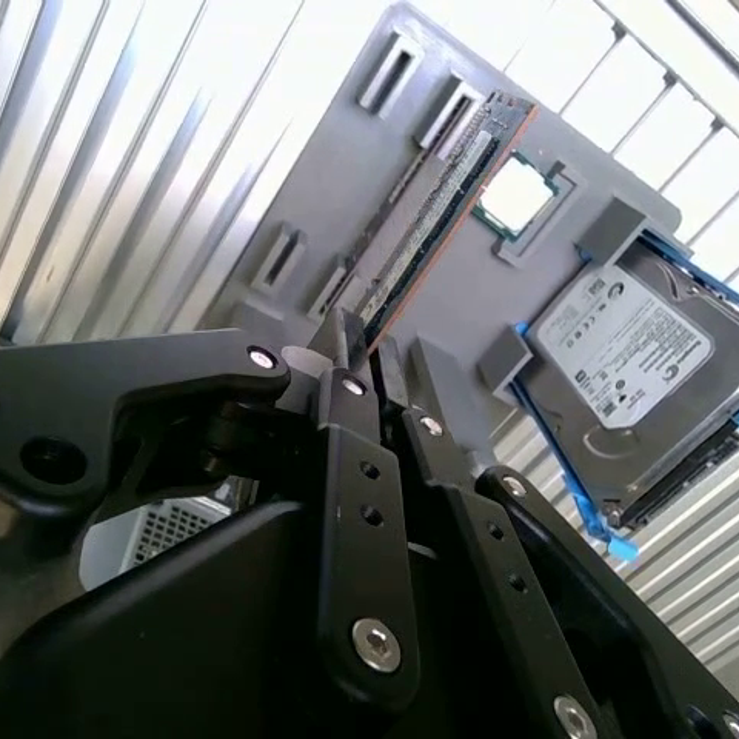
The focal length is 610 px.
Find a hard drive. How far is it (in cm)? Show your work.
Location: (644, 370)
Edge pixels: (564, 454), (723, 295)
Size in the image = sqrt((723 - 564)**2 + (454 - 295)**2) = 225 px
Real size ~ 10.0 cm
Depth = focal length * real size / size in the image = 610 * 10.0 / 225 = 27.1 cm
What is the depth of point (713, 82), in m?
0.32
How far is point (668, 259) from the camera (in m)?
0.30
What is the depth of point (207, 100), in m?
0.31
